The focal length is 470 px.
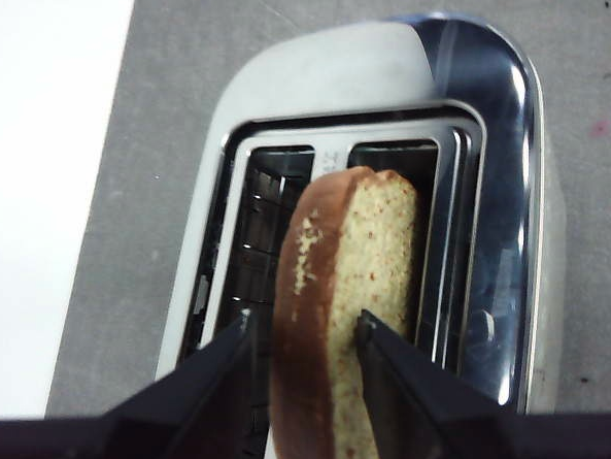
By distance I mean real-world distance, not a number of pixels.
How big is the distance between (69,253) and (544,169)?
544mm

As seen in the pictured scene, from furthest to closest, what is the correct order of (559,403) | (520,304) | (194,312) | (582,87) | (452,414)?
(582,87) > (559,403) > (194,312) > (520,304) > (452,414)

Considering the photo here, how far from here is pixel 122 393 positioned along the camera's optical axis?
1.606 feet

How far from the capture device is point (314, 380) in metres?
0.122

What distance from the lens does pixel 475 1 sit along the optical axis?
0.377 meters

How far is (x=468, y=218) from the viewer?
163 millimetres

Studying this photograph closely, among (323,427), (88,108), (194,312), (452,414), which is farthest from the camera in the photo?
(88,108)

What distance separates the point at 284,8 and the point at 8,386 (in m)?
0.499

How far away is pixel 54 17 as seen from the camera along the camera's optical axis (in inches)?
21.27

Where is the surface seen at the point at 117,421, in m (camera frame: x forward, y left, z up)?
(0.061, 0.024, -0.025)

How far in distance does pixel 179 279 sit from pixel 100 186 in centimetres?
40.3

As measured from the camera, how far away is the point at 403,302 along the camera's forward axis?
16.0 centimetres

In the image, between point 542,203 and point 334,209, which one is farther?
point 542,203

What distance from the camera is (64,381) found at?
543 millimetres

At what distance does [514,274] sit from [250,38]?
431mm

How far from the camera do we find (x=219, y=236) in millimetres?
228

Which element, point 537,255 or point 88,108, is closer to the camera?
point 537,255

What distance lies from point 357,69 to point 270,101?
4.5cm

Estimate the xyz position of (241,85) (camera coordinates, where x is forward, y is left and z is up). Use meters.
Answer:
(0.236, 0.032, 0.072)

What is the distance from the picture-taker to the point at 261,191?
0.769 ft

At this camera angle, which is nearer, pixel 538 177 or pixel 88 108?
pixel 538 177

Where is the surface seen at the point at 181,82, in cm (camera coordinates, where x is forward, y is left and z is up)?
(54.4, 14.3, 17.0)

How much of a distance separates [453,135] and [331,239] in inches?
2.89
